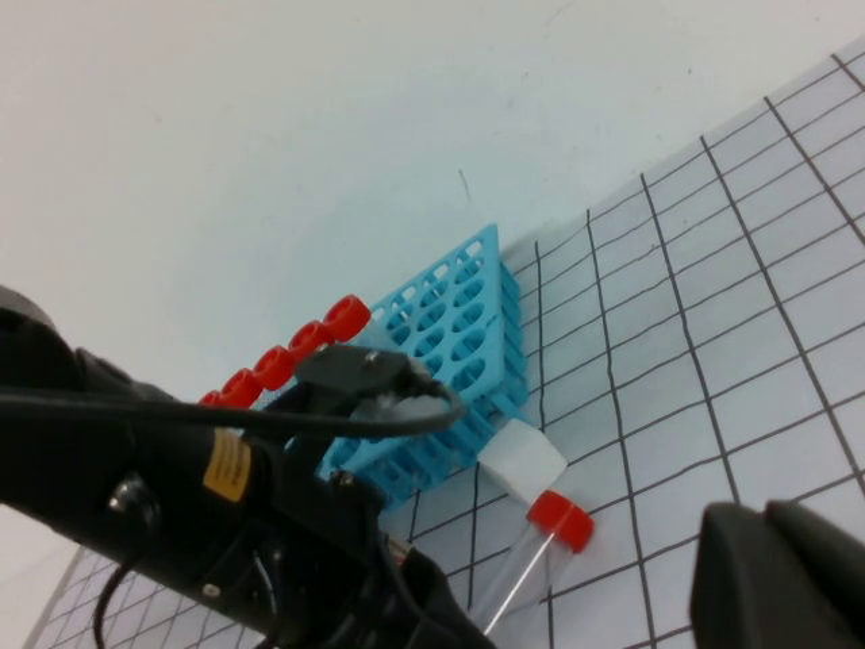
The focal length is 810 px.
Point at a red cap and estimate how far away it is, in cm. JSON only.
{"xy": [554, 514], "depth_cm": 37.0}
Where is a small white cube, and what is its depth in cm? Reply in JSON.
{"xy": [518, 459], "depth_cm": 40.2}
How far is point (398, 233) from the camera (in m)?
0.606
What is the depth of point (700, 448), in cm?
36.2
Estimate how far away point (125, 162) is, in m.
0.592
